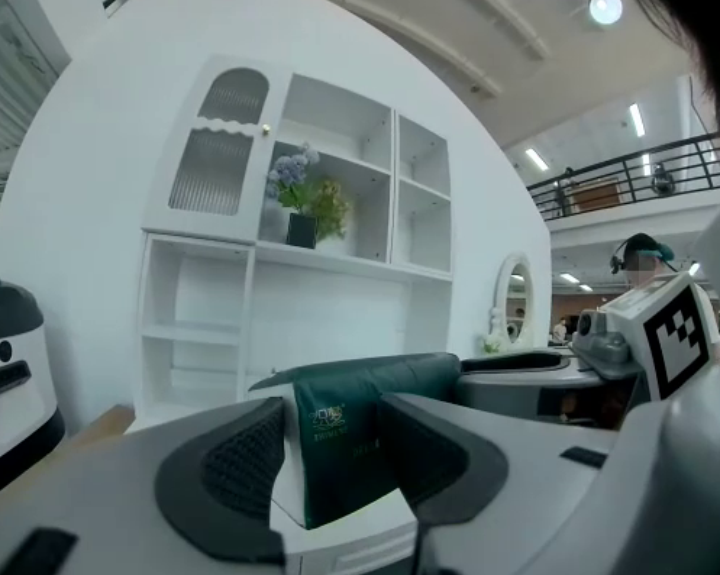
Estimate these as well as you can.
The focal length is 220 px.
[request] Who is nearer to the camera, the surface at (x=459, y=339) or the surface at (x=268, y=455)?
[reply] surface at (x=268, y=455)
[request] camera to the surface at (x=468, y=273) longer than camera to the surface at (x=157, y=271)? Return a boolean.
[reply] true
[request] Measure how far the surface at (x=459, y=339) and the surface at (x=468, y=273) are from each other. Report lengths in millimetres.
[reply] 382
[request] Tell me how far into the scene the surface at (x=323, y=209) sits, measured from the camera. Report lengths in millimetres.
[reply] 714
[request] is the camera less than 350 mm away from the surface at (x=368, y=196)
Return a boolean.
[reply] false
[request] Estimate the camera's range to the surface at (x=461, y=259). Report lengths in millimetres.
[reply] 1209
